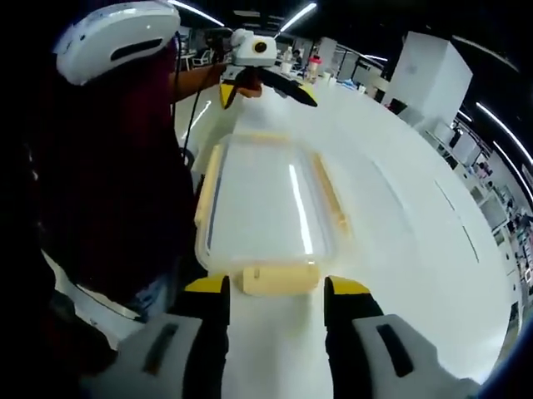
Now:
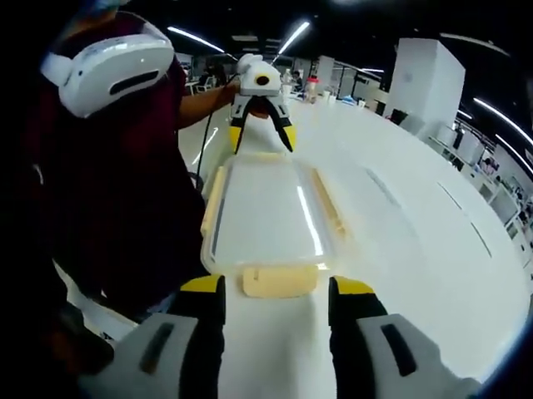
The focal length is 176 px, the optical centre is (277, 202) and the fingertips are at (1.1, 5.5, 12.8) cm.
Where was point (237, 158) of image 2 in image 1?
[234, 137]
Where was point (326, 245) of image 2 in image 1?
[327, 241]
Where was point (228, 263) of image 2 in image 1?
[224, 257]
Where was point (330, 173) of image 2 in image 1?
[331, 160]
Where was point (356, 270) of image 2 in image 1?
[353, 269]
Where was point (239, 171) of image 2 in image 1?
[235, 151]
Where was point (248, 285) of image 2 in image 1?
[248, 284]
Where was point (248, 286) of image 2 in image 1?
[248, 284]
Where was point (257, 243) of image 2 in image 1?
[255, 235]
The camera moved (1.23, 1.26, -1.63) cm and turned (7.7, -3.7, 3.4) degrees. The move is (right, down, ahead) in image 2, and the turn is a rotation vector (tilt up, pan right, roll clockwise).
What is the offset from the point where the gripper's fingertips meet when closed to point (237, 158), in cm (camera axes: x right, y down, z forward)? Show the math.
In image 1: (234, 137)
Lens distortion: small
Without the rotation = (234, 137) rotated by (-7.7, 3.7, -3.4) degrees = (244, 166)
Shift in y = 166 − 158 = 8 px, too small to triangulate
Depth by eye ≈ 31.1 cm
Right of the camera ≈ -7.2 cm
Down from the camera ≈ -8.2 cm
Offset = (right, down, depth) − fingertips = (-7.2, -8.2, 31.1) − (1.1, 5.5, 12.8) = (-8.3, -13.7, 18.3) cm
Between the fingers? no
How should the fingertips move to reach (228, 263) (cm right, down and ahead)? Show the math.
In image 1: (224, 257)
Lens distortion: small
Without the rotation = (224, 257) rotated by (-7.7, 3.7, -3.4) degrees = (238, 286)
Shift in y = 286 − 263 = 23 px
Pixels from centre = 286 − 202 = 84 px
Depth = (focal length × move down − pixels from centre × move ahead) / shift = (176 × 1.26 − 84 × (-1.63)) / 23 = (221.76 − (-136.92)) / 23 = 358.68 / 23 = 15.6 cm
Right of the camera ≈ -4.6 cm
Down from the camera ≈ 5.7 cm
Offset = (right, down, depth) − fingertips = (-4.6, 5.7, 15.6) − (1.1, 5.5, 12.8) = (-5.7, 0.2, 2.8) cm
Between the fingers? no
